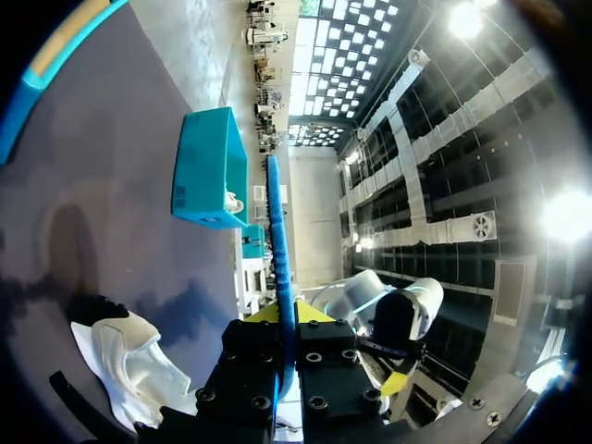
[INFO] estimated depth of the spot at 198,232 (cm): 57.7
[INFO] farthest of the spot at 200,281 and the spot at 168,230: spot at 200,281
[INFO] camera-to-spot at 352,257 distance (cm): 827.4
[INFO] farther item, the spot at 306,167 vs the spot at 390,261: spot at 306,167
